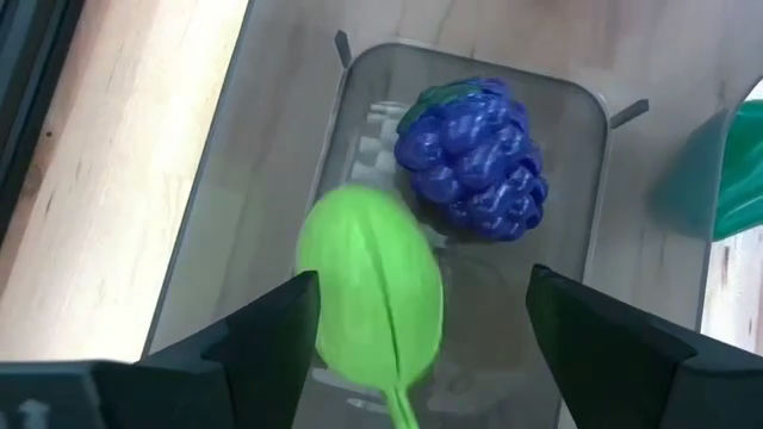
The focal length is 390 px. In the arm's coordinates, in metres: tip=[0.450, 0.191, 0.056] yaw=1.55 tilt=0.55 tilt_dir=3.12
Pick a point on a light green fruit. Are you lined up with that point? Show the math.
Light green fruit: pixel (364, 246)
Spot straight below the gripper: (419, 286)
Error right in the image ≈ -0.016 m
Error up in the image ≈ 0.012 m
Image right, in the arm's axes = (cos(yaw), sin(yaw)) = (cos(1.55), sin(1.55)) = (0.021, 1.000)
Image up, in the arm's axes = (-sin(yaw), cos(yaw)) = (-1.000, 0.021)
Move = error right × image right + error up × image up = -0.016 × (0.021, 1.000) + 0.012 × (-1.000, 0.021) = (-0.012, -0.016) m
Goal = tip + move = (0.450, 0.191) + (-0.012, -0.016) = (0.438, 0.175) m
Distance to move = √((-0.012)² + (-0.016)²) = 0.02000 m
Lined up (within 0.02 m)? 0.02000 ≥ 0.02, so no
